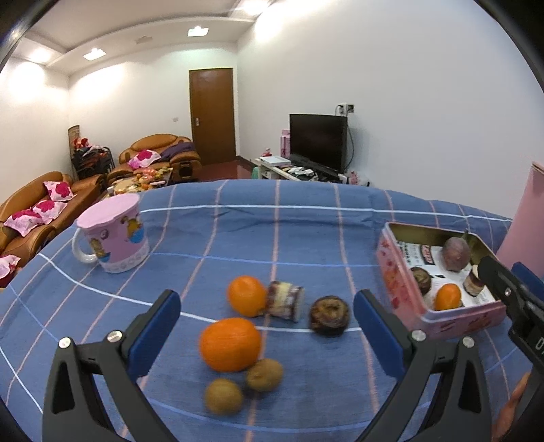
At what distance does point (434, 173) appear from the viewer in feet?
2.843

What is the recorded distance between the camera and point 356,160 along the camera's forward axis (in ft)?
4.761

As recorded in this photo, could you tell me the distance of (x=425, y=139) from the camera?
0.856 metres

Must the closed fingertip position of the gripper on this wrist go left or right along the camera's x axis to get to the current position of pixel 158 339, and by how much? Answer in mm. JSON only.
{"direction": "left", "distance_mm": 48}

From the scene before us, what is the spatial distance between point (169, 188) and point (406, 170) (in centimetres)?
132.0

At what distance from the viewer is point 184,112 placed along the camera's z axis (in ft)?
10.990

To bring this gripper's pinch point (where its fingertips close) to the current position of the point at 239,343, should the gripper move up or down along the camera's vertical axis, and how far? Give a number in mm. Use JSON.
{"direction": "down", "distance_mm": 41}

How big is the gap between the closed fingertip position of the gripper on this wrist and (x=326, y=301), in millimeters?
75

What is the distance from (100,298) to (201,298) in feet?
0.445

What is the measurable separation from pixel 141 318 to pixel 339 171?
1610 millimetres

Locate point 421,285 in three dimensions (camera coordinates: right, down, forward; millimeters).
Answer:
(170, 57, 176)

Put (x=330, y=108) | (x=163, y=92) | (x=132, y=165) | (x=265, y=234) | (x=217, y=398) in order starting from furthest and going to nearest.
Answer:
1. (x=163, y=92)
2. (x=132, y=165)
3. (x=330, y=108)
4. (x=265, y=234)
5. (x=217, y=398)

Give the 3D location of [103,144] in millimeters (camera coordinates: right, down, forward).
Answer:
(-3136, -1708, 2841)

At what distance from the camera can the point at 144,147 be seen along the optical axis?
2971mm

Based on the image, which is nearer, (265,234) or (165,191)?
(265,234)

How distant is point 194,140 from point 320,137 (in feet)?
9.972

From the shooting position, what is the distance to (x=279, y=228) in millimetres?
289

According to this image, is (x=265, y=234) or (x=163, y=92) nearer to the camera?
(x=265, y=234)

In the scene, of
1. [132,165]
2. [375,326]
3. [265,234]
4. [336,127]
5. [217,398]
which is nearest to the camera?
[375,326]

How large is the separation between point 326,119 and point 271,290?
1632 mm

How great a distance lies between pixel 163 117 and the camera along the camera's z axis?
3.204 metres

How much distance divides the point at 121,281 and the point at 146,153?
3.399m

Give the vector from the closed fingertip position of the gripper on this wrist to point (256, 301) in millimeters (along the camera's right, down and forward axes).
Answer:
(-8, 25, 45)

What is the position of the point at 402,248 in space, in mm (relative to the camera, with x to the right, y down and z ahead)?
(193, 22, 250)

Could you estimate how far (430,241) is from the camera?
0.796 ft

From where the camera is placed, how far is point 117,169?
2527 millimetres

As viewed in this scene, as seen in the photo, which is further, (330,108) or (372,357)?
(330,108)
